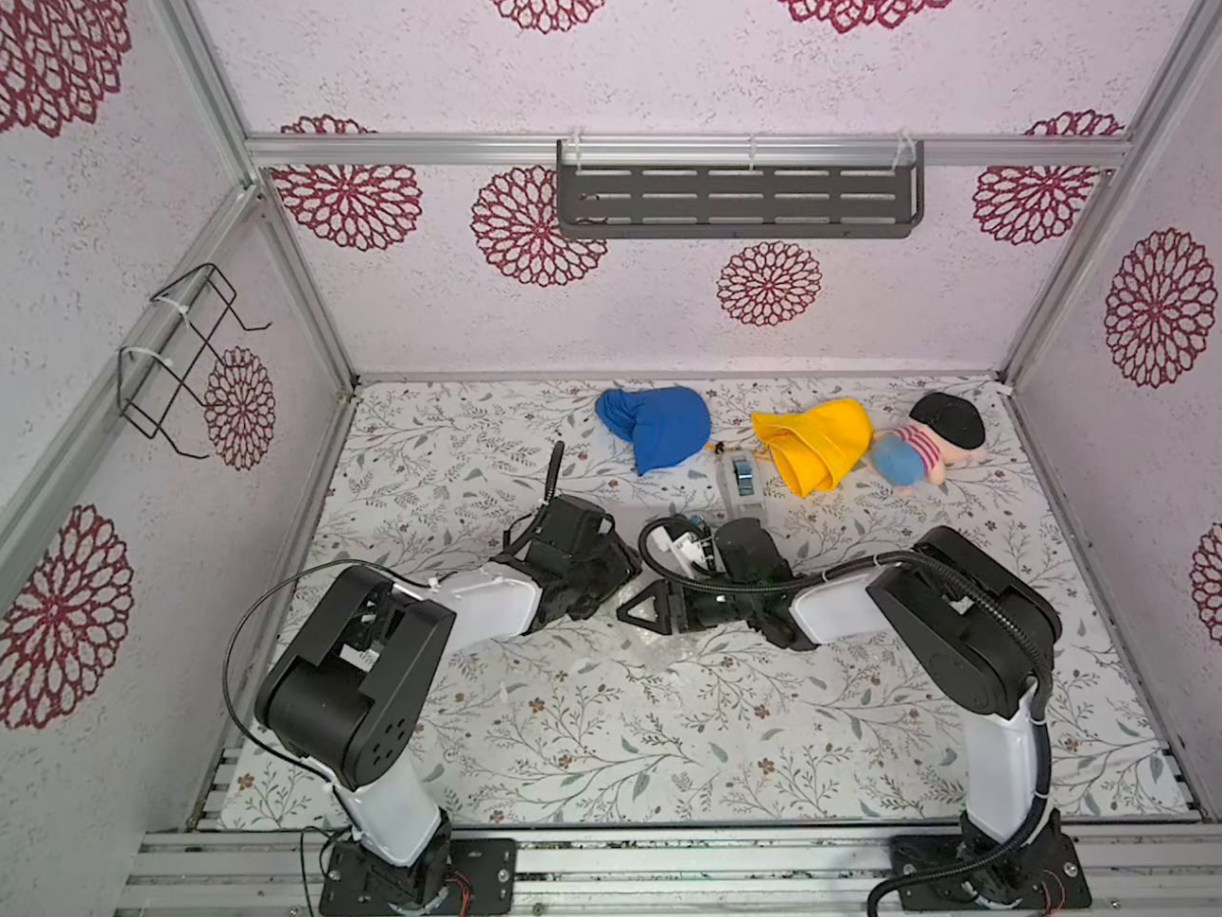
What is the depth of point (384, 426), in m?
1.170
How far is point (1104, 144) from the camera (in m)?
0.952
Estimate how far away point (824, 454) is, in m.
1.037
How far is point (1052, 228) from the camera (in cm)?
106.8
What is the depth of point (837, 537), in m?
1.033
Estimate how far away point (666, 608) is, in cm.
84.7
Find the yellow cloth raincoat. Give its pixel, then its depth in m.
(813, 446), 1.040 m
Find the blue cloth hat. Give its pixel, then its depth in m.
(663, 426), 1.126 m
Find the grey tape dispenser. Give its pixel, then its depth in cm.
(743, 469), 104.5 cm
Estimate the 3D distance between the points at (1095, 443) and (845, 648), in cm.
52.5
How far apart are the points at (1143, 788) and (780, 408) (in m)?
0.691
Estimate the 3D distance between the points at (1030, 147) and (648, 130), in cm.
51.9
